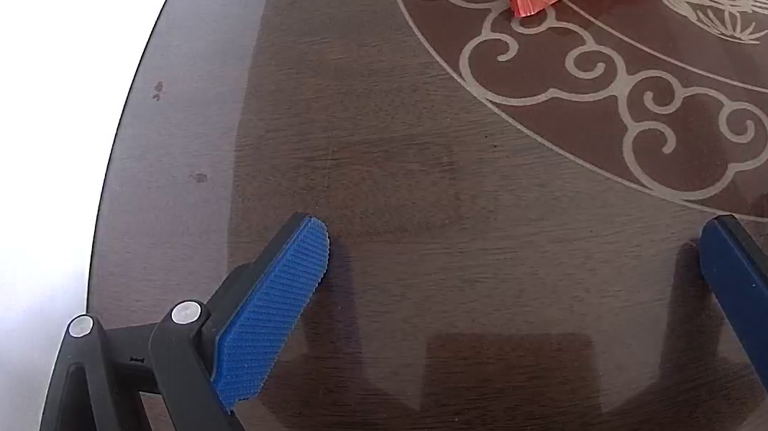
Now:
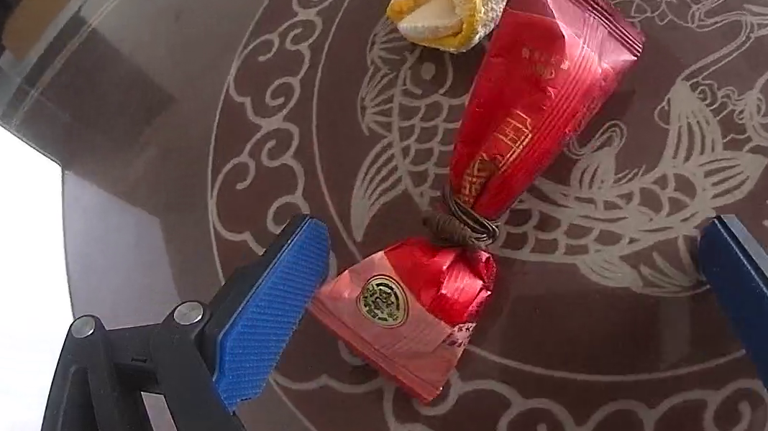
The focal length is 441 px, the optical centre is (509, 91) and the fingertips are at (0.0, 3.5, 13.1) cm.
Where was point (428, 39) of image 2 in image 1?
out of view
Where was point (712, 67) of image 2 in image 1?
out of view
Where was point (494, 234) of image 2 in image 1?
out of view
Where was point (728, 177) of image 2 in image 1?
[764, 2]
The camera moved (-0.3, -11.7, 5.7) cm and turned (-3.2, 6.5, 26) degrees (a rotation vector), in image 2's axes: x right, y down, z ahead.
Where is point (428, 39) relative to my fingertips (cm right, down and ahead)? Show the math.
Match in image 1: out of view, so can't triangulate
Depth ~ 14.8 cm
Right of the camera = (x - centre x) * depth / focal length = (428 - 509) * 14.8 / 441 = -2.7 cm
Down from the camera = (y - centre y) * depth / focal length = (39 - 91) * 14.8 / 441 = -1.7 cm
Offset = (right, down, depth) - fingertips = (-2.7, -1.7, 14.8) - (0.0, 3.5, 13.1) = (-2.7, -5.2, 1.7) cm
Between the fingers? no
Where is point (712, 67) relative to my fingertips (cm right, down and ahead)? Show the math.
Match in image 1: out of view, so can't triangulate
Depth ~ 14.0 cm
Right of the camera ~ 6.9 cm
Down from the camera ~ -0.8 cm
Offset = (right, down, depth) - fingertips = (6.9, -0.8, 14.0) - (0.0, 3.5, 13.1) = (6.9, -4.3, 0.9) cm
Between the fingers? no
